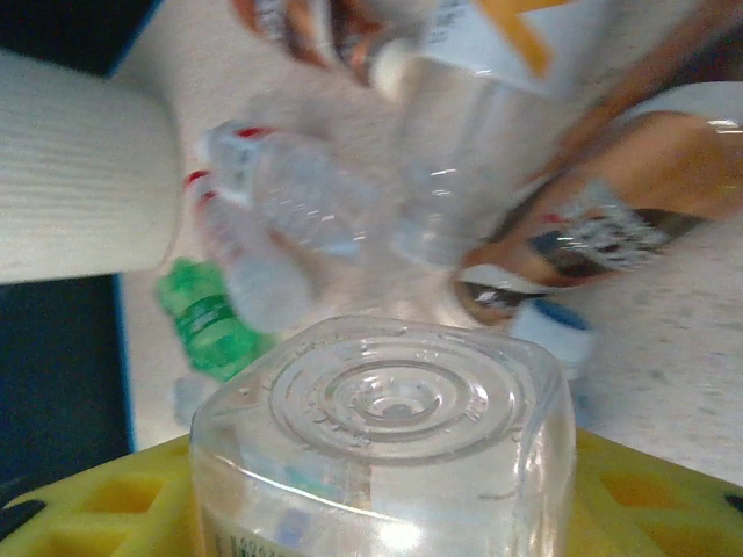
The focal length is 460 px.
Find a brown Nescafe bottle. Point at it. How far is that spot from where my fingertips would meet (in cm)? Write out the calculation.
Where the fingertips would meet: at (379, 451), depth ≈ 9.3 cm
Brown Nescafe bottle: at (664, 176), depth ≈ 13.1 cm
Forward = object depth - fingertip depth = 13.1 - 9.3 = 3.8 cm
Right of the fingertips ≈ 8.3 cm
Down from the fingertips ≈ -6.5 cm
Total distance = √(forward² + right² + down²) = √(3.8² + 8.3² + (-6.5)²) = 11.2 cm
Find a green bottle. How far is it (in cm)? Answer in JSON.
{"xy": [221, 347], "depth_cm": 36.9}
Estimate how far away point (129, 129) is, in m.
0.47
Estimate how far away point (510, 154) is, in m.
0.20
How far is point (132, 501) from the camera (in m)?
0.07
